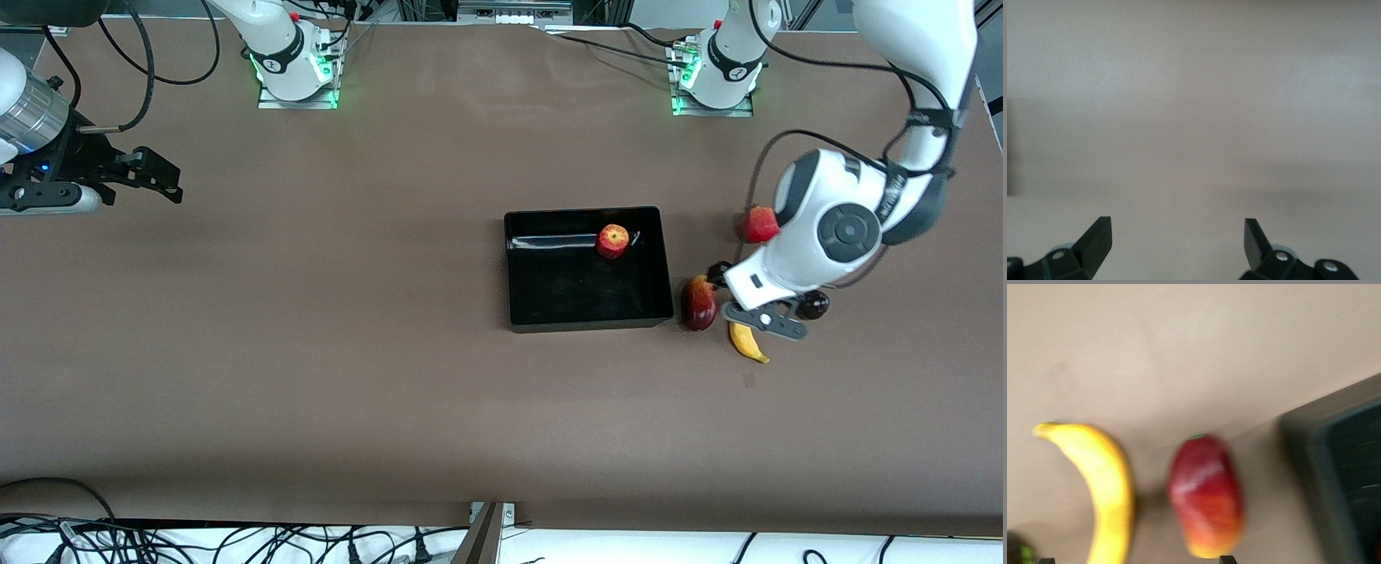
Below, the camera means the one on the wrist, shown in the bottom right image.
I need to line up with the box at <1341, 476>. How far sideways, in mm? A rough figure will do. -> 194 millimeters right
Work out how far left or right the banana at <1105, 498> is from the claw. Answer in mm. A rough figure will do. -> 38 millimeters left
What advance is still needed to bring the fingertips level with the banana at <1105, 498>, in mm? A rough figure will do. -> 97 millimeters
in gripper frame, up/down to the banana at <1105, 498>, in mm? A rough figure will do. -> 16 millimeters up
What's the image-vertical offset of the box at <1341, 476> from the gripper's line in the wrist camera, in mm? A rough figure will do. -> 35 millimeters up
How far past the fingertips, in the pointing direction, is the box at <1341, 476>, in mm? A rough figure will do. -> 113 millimeters
